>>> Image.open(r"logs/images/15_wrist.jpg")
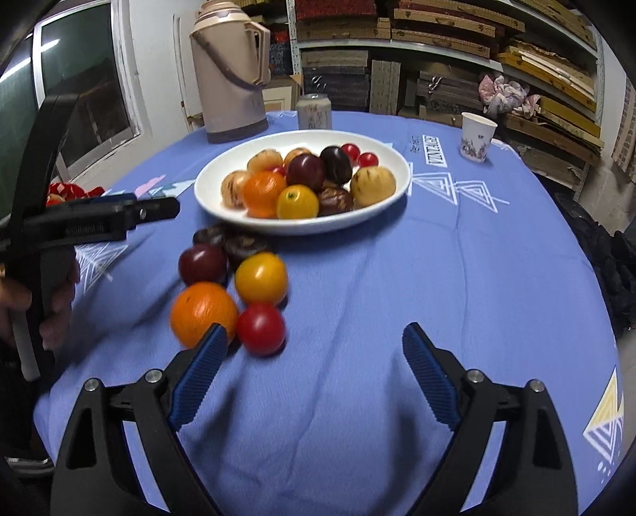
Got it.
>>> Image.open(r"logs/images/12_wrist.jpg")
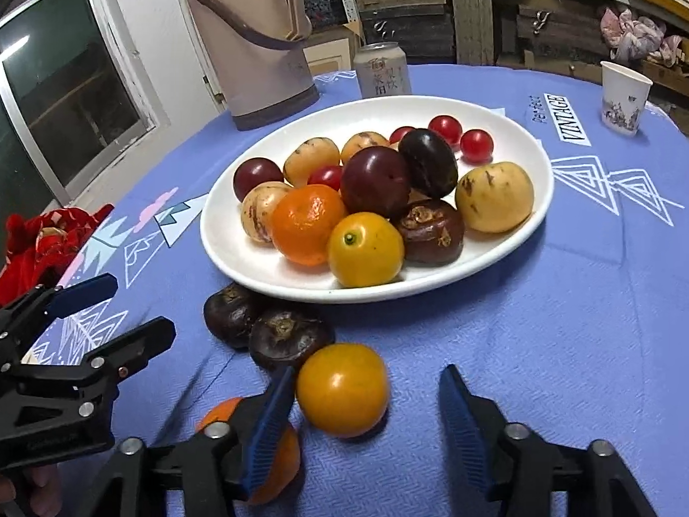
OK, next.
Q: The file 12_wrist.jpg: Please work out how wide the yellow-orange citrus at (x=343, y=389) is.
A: 37mm
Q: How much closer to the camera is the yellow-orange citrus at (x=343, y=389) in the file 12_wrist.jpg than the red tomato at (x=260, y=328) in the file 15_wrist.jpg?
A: 29mm
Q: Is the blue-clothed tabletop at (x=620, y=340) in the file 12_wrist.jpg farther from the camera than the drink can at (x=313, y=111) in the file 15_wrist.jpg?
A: No
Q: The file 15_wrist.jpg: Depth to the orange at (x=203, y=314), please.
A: 130mm
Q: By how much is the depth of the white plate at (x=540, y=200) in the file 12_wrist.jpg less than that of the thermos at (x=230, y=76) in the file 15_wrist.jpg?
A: 223mm
